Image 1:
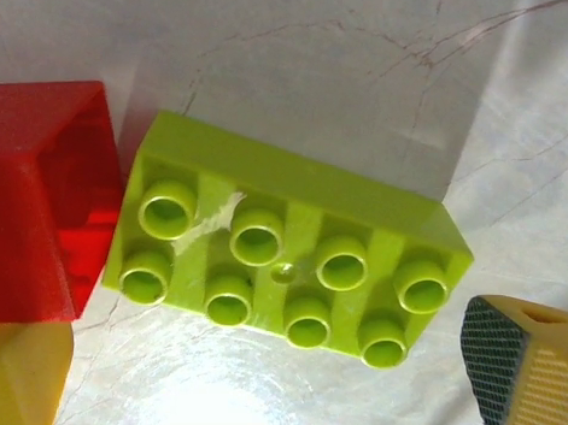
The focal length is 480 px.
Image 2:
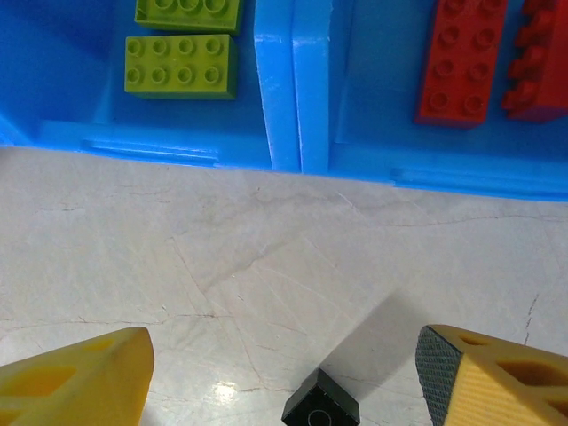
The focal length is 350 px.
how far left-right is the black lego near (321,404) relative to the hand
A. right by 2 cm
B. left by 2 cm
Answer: A
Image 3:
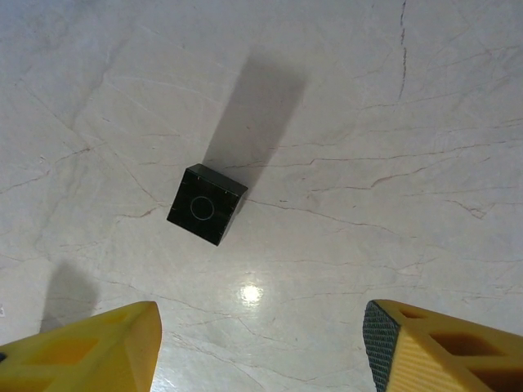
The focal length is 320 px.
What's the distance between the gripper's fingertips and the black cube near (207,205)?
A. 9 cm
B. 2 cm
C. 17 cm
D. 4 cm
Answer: A
